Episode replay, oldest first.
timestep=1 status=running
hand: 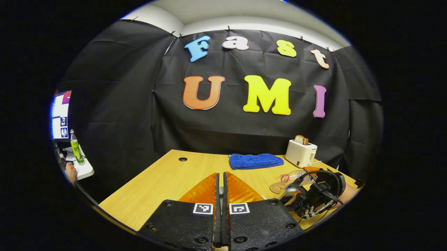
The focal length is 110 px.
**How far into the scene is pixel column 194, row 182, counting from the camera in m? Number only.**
0.387

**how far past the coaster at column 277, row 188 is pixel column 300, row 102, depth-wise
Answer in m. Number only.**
0.276

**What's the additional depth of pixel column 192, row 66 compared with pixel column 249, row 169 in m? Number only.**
0.215

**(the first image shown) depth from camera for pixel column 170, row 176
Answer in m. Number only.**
0.397

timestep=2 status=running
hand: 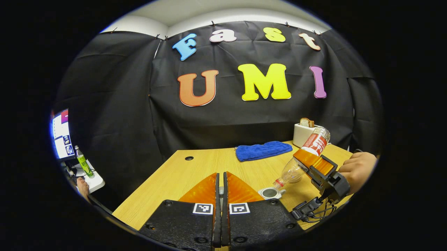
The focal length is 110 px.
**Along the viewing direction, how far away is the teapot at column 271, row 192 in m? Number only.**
0.217

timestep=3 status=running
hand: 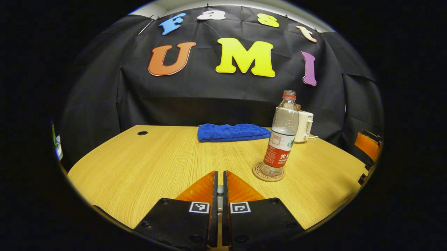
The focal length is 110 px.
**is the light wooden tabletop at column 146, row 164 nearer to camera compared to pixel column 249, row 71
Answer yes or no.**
Yes.

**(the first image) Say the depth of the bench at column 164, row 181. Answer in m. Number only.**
0.348

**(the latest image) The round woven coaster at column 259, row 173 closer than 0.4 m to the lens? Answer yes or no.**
Yes.

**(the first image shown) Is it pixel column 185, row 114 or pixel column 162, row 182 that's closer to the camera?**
pixel column 162, row 182

